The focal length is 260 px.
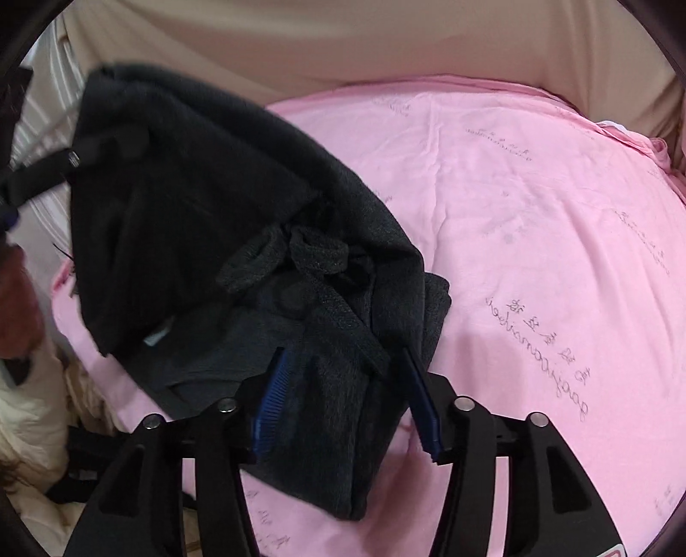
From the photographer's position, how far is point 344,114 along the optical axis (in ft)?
1.414

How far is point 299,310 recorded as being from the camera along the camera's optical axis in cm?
17.1

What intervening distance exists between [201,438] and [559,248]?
0.252 metres

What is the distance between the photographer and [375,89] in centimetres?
43.4

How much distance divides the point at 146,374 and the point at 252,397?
18.2 cm

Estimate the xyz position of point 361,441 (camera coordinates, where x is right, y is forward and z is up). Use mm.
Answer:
(8, 117, -78)

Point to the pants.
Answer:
(240, 240)

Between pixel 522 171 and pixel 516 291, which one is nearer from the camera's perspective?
pixel 516 291

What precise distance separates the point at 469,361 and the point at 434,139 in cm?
29.3

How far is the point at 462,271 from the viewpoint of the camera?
0.179 meters

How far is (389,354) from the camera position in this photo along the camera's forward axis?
5.03 inches

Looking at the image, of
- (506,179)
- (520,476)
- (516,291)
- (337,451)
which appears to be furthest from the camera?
(506,179)

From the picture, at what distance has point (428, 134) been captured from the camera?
0.311 m

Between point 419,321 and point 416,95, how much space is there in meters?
0.470

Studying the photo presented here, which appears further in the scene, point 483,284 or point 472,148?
point 472,148

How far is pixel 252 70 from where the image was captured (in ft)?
1.394

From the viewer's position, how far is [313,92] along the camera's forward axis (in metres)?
0.481

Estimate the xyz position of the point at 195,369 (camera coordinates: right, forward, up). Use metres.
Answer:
(-0.111, 0.168, -0.062)
